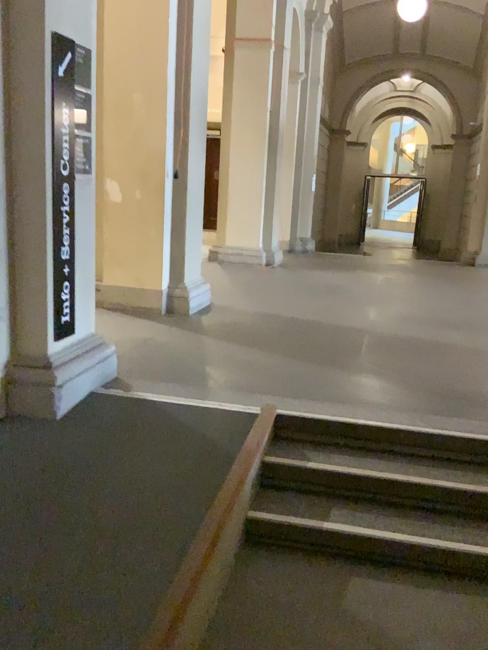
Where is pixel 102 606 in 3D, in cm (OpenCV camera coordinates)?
(-44, 87, 208)

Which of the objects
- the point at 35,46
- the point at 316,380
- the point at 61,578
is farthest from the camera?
the point at 316,380

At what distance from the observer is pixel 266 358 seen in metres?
4.54

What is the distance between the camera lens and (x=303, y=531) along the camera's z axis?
298cm

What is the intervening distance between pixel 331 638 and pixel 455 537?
2.72 feet

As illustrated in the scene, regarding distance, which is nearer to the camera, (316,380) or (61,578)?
(61,578)

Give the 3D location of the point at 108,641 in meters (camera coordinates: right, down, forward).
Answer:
(-0.39, 0.92, 1.95)

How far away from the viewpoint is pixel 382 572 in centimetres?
282

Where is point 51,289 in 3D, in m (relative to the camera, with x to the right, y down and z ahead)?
(-0.98, -0.18, 3.44)

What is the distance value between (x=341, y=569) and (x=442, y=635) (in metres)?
0.51

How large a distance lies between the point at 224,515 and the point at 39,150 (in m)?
1.93

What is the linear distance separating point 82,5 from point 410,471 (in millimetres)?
2769

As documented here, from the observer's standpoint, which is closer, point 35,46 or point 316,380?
point 35,46

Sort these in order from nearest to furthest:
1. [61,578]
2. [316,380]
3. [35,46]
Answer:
[61,578]
[35,46]
[316,380]

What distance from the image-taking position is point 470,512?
309 centimetres

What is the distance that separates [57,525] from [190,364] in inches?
76.1

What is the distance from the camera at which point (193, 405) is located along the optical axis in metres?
3.60

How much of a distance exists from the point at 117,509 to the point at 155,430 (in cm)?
72

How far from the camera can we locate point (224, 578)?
8.74 feet

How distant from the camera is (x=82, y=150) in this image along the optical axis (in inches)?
139

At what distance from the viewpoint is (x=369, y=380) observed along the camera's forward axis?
4.21 metres

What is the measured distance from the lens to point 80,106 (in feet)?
11.3
